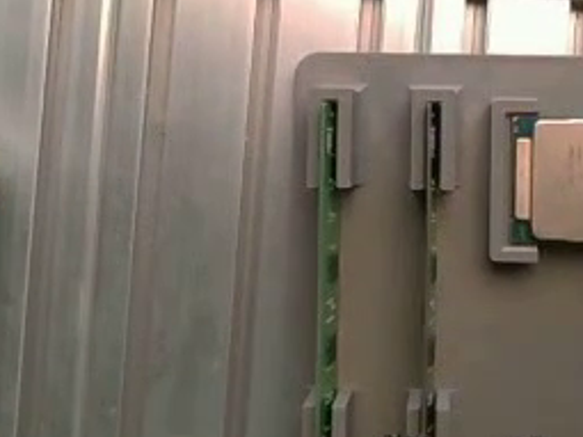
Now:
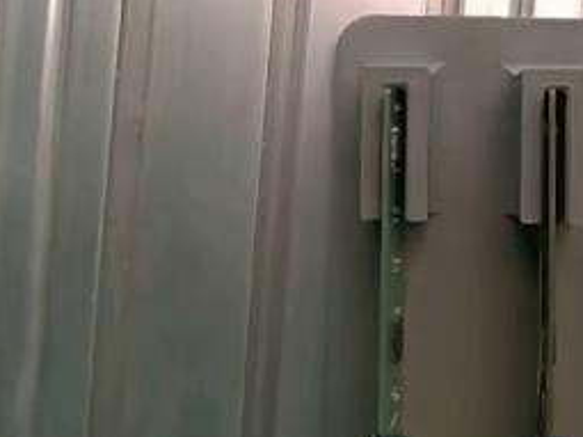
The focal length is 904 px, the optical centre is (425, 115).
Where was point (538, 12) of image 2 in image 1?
[433, 49]
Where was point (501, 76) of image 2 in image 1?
[406, 93]
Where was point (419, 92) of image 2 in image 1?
[347, 104]
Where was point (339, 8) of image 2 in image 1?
[297, 47]
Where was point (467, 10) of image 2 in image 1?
[384, 48]
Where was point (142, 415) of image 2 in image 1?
[164, 322]
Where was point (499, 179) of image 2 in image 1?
[404, 162]
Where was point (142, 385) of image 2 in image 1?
[164, 302]
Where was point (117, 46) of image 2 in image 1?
[147, 72]
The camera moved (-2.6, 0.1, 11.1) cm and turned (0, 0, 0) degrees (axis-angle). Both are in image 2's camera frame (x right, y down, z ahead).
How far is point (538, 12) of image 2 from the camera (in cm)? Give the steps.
In image 1: (433, 49)
Lens distortion: small
With the camera's turn undone = (433, 49) rotated by (0, 0, 0) degrees = (433, 49)
Parallax in x = 433 - 538 = -105 px
Pixels from centre = 433 - 425 = 8 px
Depth = (focal length * move right - pixels from centre * move ahead) / parallax = (904 * (-2.6) - 8 * 11.1) / (-105) = (-2350.4 - 88.8) / (-105) = -2439.2 / (-105) = 23.2 cm
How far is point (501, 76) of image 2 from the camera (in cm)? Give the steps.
In image 1: (406, 93)
Lens distortion: small
With the camera's turn undone = (406, 93) rotated by (0, 0, 0) degrees = (406, 93)
Parallax in x = 406 - 501 = -95 px
Pixels from centre = 406 - 425 = -19 px
Depth = (focal length * move right - pixels from centre * move ahead) / parallax = (904 * (-2.6) - (-19) * 11.1) / (-95) = (-2350.4 - (-210.9)) / (-95) = -2139.5 / (-95) = 22.5 cm
